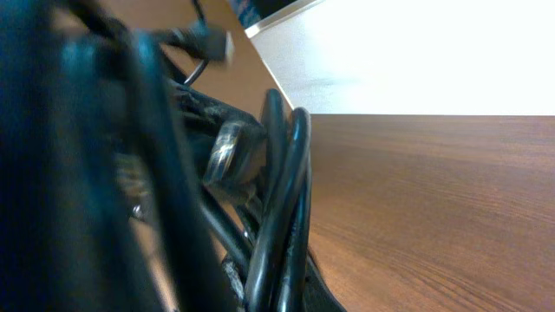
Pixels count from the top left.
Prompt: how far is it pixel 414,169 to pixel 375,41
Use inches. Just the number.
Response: 12.9

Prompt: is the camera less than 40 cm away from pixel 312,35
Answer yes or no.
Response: No.

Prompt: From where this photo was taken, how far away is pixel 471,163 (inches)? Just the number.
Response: 21.4

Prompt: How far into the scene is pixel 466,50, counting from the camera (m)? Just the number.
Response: 0.558

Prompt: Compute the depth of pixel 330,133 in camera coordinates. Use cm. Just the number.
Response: 92.9

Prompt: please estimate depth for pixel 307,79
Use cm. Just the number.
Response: 99.7

